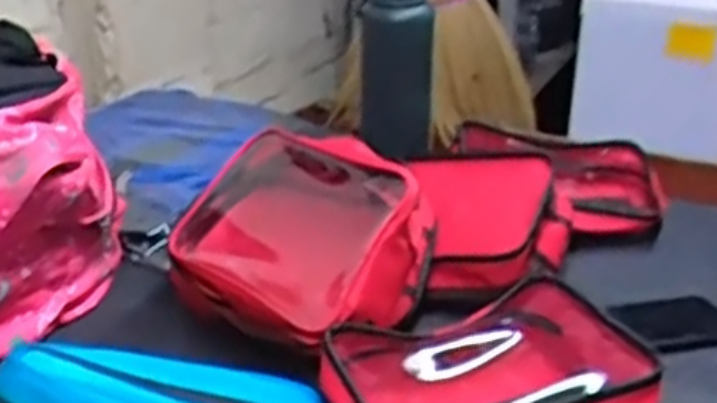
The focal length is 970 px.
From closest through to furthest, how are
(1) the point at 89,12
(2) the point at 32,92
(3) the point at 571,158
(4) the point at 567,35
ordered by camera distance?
(2) the point at 32,92 → (3) the point at 571,158 → (1) the point at 89,12 → (4) the point at 567,35

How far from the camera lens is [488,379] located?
79.0cm

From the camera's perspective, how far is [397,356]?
79.0 centimetres

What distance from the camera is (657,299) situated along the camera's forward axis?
104.0 cm

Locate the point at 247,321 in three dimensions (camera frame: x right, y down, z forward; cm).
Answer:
(-10.2, 11.0, 88.2)

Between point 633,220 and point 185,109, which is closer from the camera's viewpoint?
point 633,220

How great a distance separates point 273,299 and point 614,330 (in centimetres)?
28.7

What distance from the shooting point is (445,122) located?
205.7 centimetres

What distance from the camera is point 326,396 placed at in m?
0.75

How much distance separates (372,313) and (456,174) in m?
0.27

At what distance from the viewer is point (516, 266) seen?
94.0cm

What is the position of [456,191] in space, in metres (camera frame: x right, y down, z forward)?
(0.102, -0.010, 1.020)

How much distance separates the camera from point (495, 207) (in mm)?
1000

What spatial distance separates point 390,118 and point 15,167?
1.921ft

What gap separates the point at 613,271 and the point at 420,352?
0.38 m

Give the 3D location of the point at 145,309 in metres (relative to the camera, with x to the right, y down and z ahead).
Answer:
(-0.232, 0.117, 1.046)

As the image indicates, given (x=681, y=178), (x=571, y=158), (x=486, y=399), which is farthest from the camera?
(x=681, y=178)

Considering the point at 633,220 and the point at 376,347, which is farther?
the point at 633,220

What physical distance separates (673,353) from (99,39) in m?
1.06

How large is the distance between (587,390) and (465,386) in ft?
0.32

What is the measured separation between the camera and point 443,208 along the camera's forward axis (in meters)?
1.02

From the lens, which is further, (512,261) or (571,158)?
(571,158)

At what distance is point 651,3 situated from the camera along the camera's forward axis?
71.41 inches
